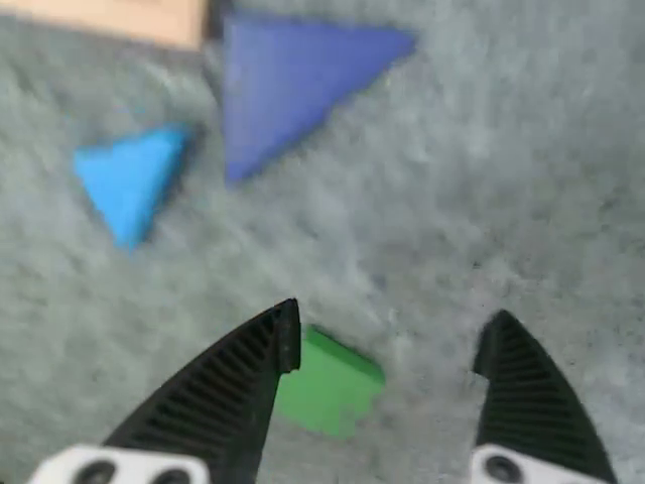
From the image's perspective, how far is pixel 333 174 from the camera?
0.14m

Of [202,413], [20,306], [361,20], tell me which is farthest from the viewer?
[20,306]

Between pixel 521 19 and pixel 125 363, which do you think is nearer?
pixel 521 19

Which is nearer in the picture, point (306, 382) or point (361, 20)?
point (361, 20)

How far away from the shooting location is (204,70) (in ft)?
0.44

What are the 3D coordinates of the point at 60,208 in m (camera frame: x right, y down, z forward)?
(-0.083, -0.009, 0.149)

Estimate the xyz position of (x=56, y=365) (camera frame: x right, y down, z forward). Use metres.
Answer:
(-0.099, 0.048, 0.174)

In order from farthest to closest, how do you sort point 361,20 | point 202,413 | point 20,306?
1. point 20,306
2. point 361,20
3. point 202,413

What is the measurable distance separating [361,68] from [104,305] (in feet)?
0.39

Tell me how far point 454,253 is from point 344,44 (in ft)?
0.26

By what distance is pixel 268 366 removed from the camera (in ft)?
0.34

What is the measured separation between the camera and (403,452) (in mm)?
198

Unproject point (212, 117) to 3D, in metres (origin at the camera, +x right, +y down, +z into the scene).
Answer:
(-0.032, -0.036, 0.139)

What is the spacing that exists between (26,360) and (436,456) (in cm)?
17.0

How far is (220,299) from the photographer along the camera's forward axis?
165 mm

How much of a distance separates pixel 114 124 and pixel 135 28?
30 millimetres

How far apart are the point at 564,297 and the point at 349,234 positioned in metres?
0.09

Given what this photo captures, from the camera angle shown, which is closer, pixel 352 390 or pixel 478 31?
pixel 478 31

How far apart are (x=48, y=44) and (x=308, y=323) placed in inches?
4.76

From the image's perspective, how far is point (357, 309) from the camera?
0.17 metres

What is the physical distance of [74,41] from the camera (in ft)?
0.42

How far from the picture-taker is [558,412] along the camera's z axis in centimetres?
8.6

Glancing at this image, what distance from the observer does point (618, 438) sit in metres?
0.20
